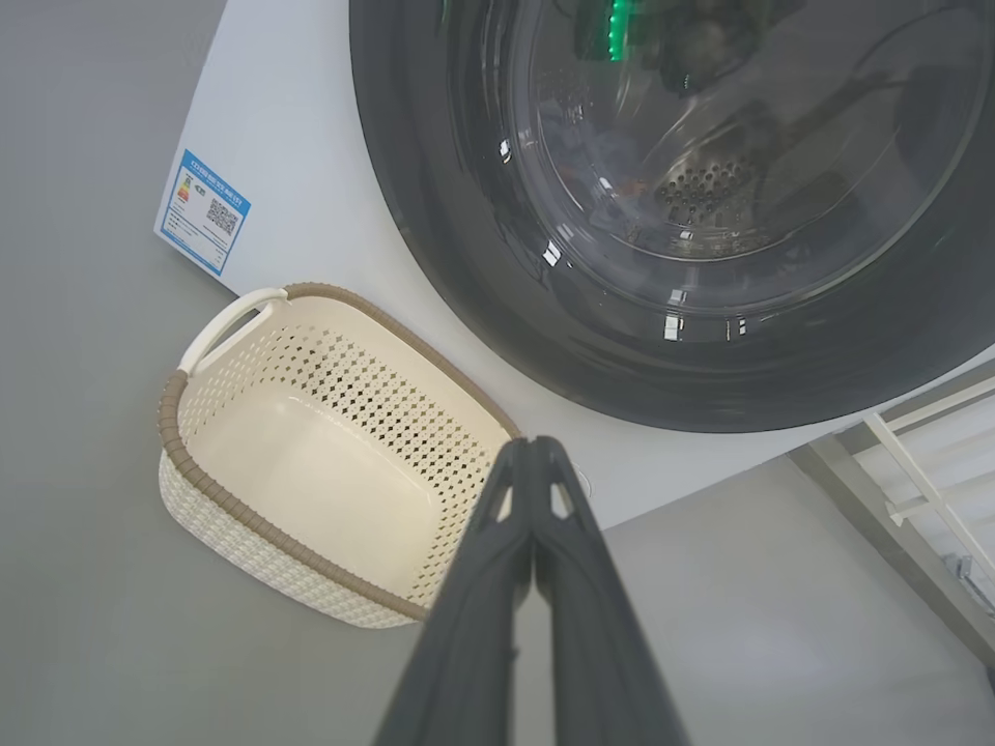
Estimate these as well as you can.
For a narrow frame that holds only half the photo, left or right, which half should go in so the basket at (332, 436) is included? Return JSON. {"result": "left"}
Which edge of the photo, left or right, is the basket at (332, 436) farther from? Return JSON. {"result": "right"}
